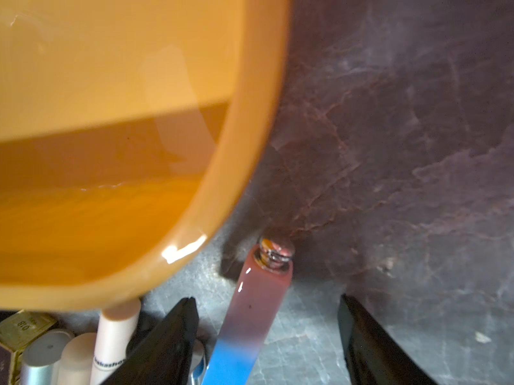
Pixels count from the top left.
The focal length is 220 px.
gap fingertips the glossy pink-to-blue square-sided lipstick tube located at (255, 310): 8 mm.
